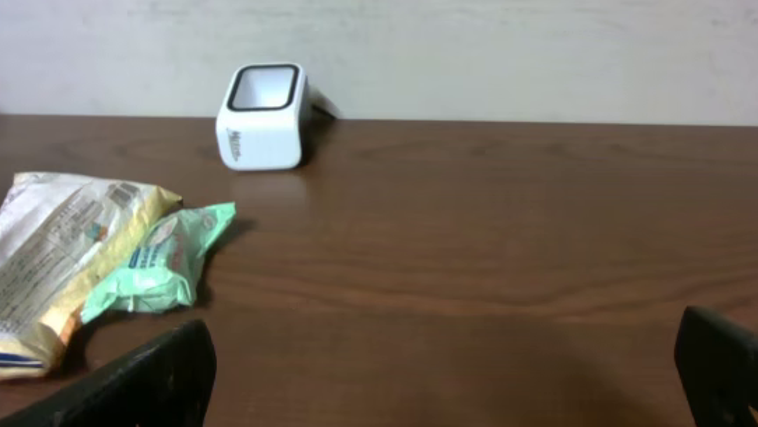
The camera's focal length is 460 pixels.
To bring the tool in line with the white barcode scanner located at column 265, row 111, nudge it left.
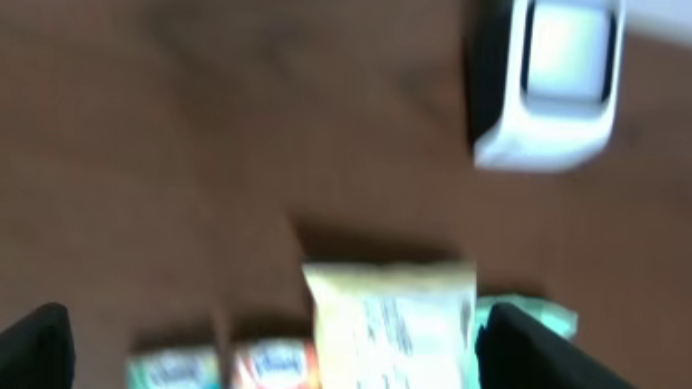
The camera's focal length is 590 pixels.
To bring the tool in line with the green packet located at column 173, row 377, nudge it left.
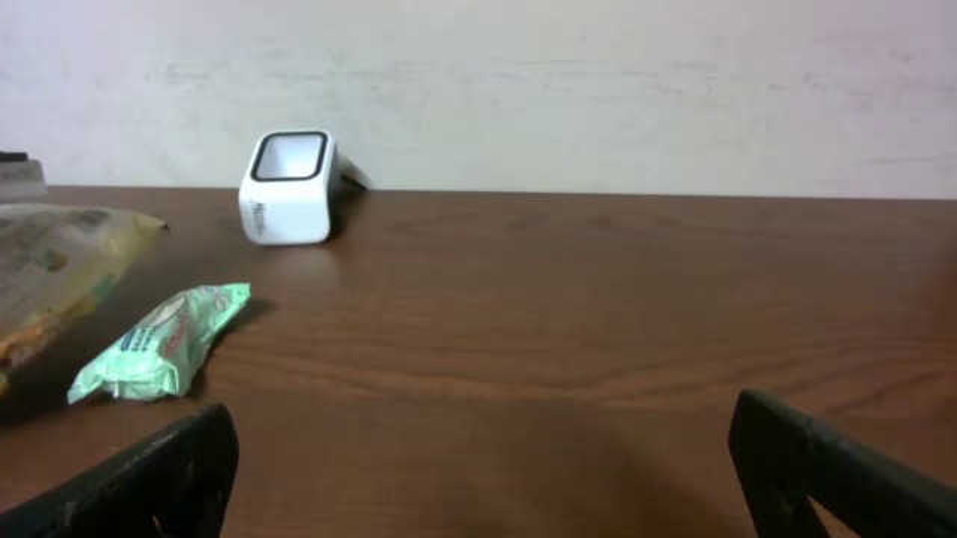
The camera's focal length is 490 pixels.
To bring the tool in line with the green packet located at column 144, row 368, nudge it left.
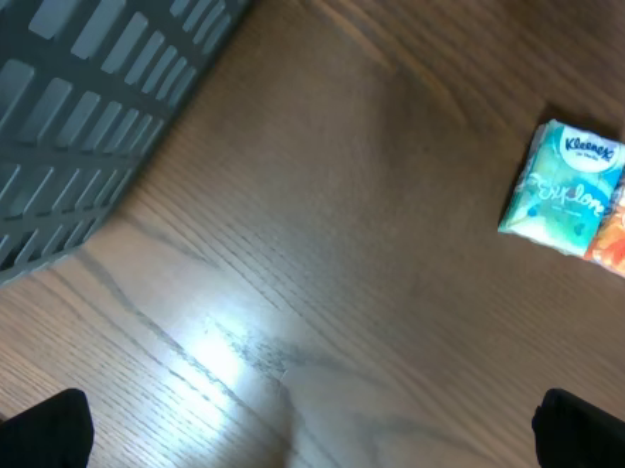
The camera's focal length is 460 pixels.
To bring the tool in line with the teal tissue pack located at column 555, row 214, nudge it right.
